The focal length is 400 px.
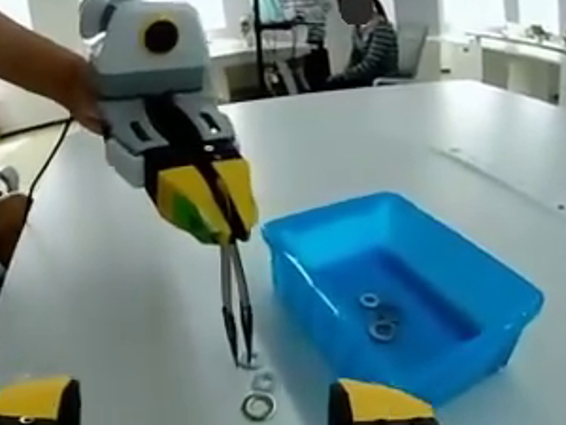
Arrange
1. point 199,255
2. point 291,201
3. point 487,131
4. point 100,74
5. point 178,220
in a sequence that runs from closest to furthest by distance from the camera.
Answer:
point 178,220, point 100,74, point 199,255, point 291,201, point 487,131

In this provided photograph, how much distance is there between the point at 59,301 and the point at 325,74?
102.65 inches

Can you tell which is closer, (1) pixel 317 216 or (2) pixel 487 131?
(1) pixel 317 216

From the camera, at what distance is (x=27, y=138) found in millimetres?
3592

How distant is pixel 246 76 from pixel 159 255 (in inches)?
101.25

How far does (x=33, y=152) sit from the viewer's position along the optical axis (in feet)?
10.079

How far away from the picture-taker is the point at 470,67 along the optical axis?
9.217 ft

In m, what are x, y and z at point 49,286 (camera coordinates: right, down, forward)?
(-0.202, 0.067, 0.302)

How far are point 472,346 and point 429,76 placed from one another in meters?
4.312

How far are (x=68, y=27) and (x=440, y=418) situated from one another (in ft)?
14.954

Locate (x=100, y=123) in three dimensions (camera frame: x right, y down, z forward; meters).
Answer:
(-0.114, -0.057, 0.230)

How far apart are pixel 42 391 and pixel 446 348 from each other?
0.757 feet

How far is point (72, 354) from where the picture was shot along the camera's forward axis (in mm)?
234

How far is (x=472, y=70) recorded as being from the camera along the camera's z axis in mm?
2803

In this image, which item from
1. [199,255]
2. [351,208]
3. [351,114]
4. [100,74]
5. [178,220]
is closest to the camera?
[178,220]

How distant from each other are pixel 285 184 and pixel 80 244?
0.802ft

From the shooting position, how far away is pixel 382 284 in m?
0.297

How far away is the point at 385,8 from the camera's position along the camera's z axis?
12.514 feet

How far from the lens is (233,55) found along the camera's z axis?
7.519 feet

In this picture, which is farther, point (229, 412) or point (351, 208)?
point (351, 208)

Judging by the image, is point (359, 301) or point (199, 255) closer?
point (359, 301)

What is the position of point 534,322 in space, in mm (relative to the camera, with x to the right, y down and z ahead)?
(191, 79, 245)

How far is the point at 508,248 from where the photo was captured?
331 millimetres
